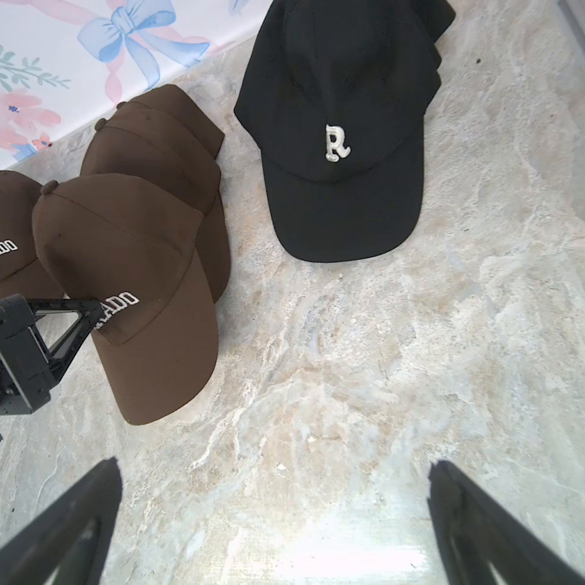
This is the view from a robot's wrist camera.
the brown cap at (130,254) fingertip range - 24.8cm
